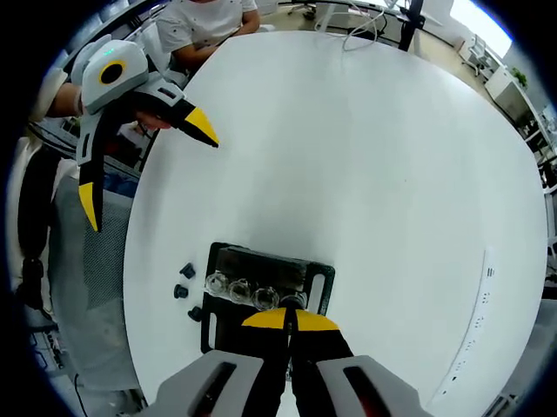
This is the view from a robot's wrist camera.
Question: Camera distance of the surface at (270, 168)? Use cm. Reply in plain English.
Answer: The surface at (270, 168) lies at roughly 20.1 cm from the camera.

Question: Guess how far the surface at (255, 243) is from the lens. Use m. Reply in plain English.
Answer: The surface at (255, 243) sits 0.189 m from the camera.

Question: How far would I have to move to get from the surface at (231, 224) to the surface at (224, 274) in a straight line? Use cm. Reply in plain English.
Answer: The direct distance between the surface at (231, 224) and the surface at (224, 274) works out to 6.8 cm.

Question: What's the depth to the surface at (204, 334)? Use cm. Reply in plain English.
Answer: In camera coordinates, the surface at (204, 334) has a depth of 17.4 cm.

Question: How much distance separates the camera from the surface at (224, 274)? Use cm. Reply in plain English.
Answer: From the lens, the surface at (224, 274) is about 14.2 cm away.

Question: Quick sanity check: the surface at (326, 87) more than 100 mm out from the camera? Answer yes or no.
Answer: yes

